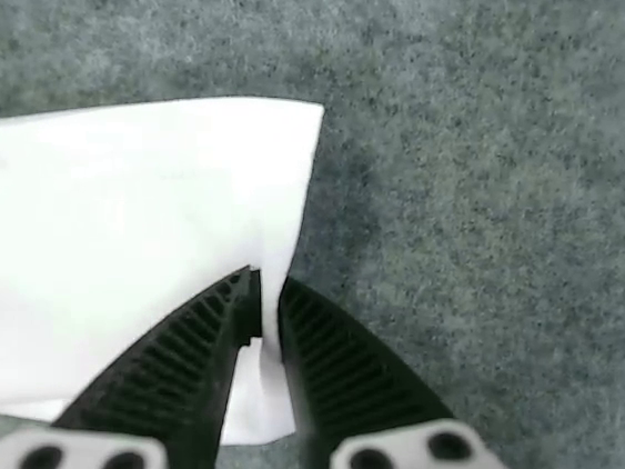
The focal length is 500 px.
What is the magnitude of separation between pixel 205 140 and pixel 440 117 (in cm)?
6.7

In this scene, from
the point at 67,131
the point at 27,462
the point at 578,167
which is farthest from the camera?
the point at 578,167

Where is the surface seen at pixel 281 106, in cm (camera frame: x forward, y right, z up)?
(13.0, -0.8, 3.4)

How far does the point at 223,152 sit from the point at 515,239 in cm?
9.0

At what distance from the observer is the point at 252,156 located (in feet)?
0.421

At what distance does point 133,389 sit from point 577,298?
13.3 centimetres

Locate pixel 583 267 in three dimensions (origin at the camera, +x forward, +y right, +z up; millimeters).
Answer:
(158, 82, -10)

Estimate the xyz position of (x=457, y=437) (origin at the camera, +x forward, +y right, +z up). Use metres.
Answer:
(0.079, 0.022, -0.031)

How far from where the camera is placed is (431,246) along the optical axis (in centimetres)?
15.0

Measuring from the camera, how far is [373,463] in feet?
0.249

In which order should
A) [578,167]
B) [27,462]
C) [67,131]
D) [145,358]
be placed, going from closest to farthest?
[27,462] → [145,358] → [67,131] → [578,167]

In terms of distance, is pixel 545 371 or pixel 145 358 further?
pixel 545 371

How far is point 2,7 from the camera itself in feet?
0.406

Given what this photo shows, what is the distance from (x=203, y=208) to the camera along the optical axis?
12.9 cm

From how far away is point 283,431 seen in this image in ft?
0.455

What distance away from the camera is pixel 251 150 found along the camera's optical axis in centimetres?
12.8

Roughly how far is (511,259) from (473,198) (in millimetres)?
22

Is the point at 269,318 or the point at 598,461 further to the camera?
the point at 598,461

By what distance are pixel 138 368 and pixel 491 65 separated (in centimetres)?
12.2

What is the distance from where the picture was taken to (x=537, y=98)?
14.8cm

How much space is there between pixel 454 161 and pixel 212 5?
0.080 meters

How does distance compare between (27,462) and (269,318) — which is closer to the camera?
(27,462)

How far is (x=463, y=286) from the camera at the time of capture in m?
0.153
